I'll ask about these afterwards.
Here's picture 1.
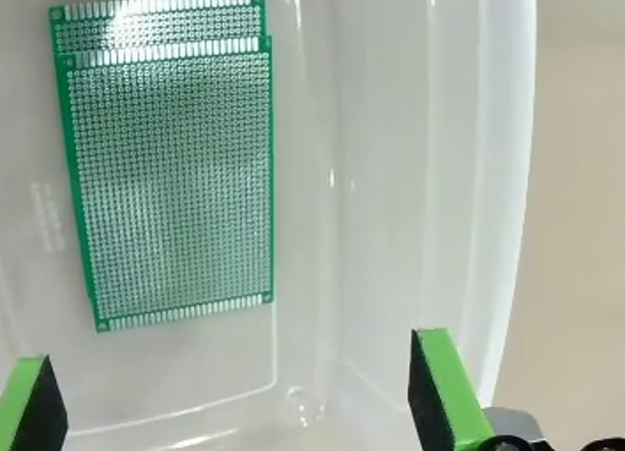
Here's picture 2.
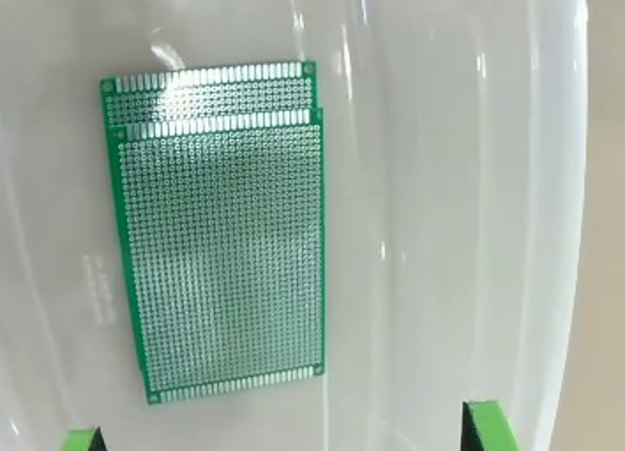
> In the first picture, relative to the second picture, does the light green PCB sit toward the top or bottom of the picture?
Top
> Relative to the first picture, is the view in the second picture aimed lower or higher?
Higher
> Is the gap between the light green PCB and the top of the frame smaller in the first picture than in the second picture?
Yes
